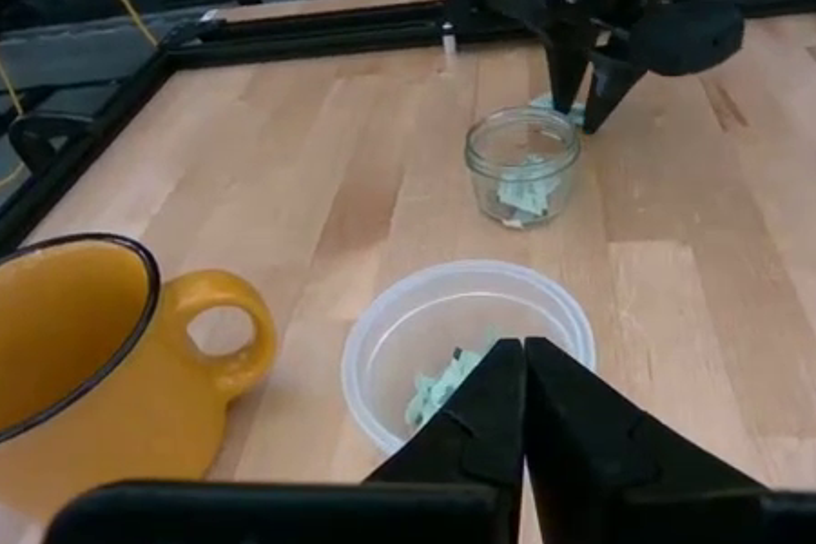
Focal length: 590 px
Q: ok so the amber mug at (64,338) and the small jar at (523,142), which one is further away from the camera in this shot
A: The small jar
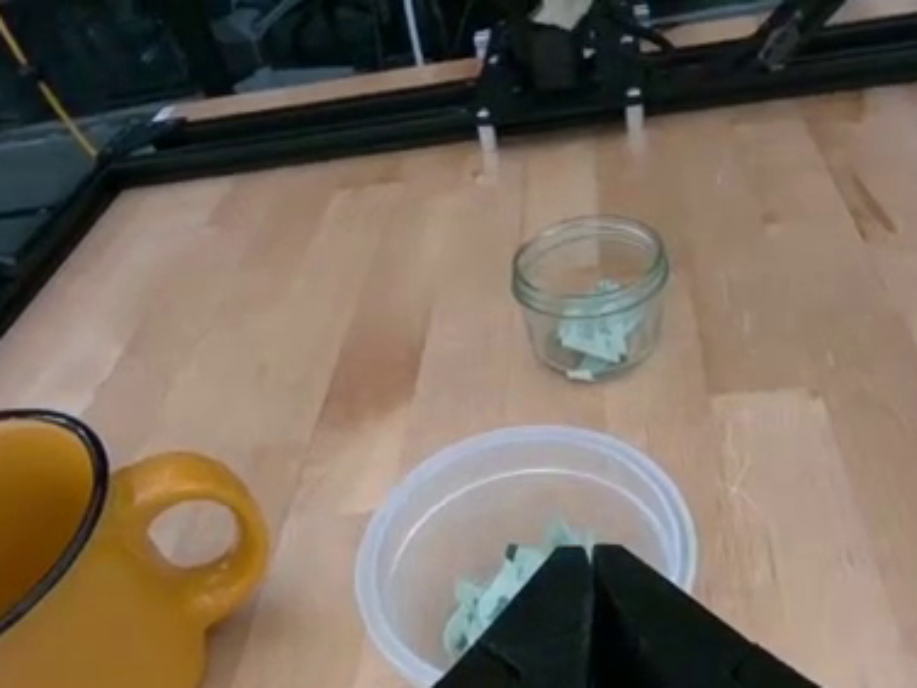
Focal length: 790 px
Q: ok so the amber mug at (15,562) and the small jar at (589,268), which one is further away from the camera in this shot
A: The small jar
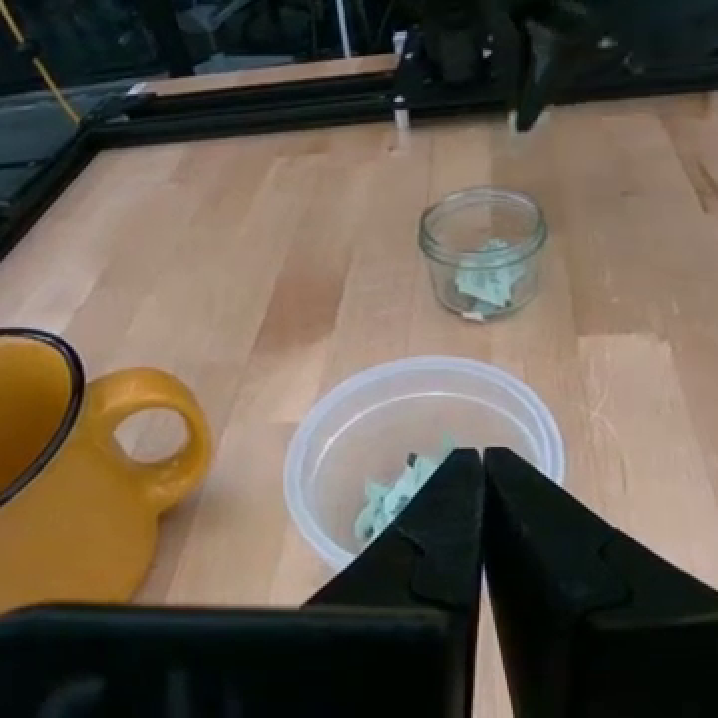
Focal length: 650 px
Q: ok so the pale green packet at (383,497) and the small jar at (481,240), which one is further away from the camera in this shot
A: The small jar
